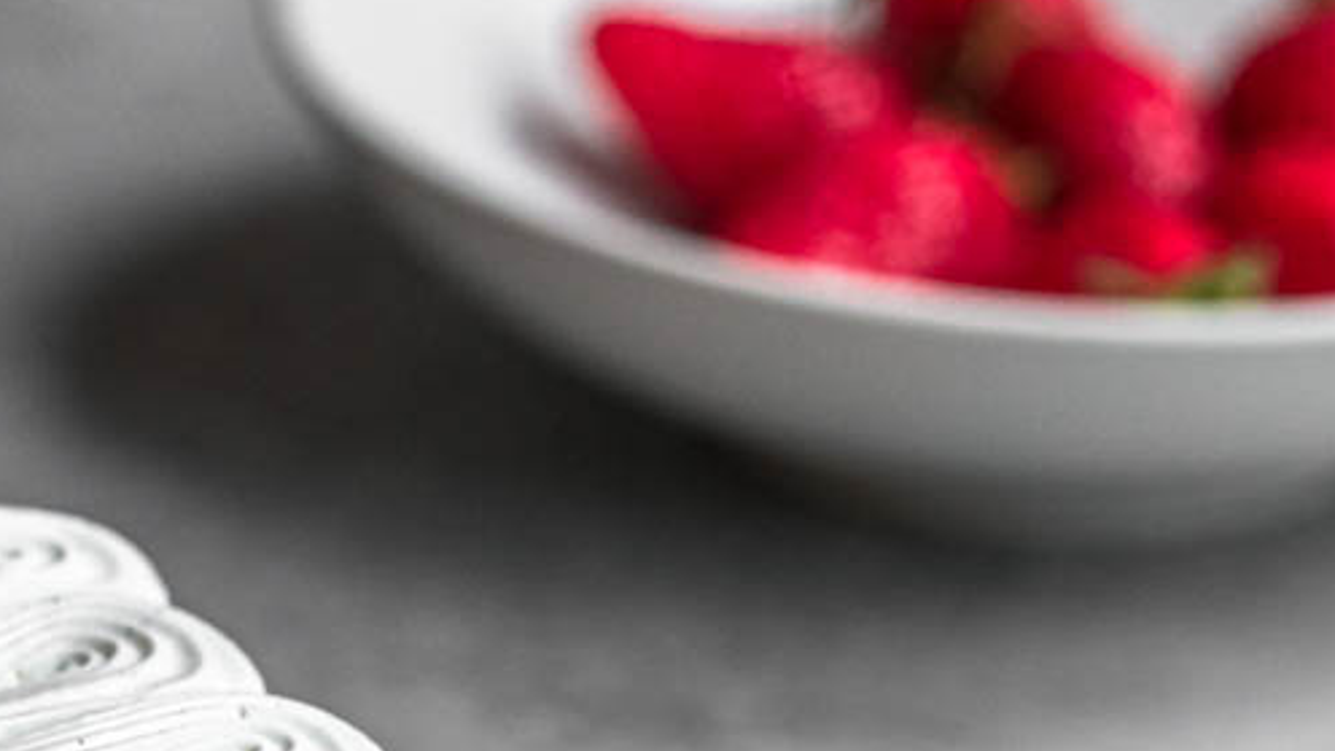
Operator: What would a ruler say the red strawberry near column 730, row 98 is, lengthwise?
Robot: 3.9 centimetres
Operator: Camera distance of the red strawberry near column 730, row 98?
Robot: 82.7 centimetres
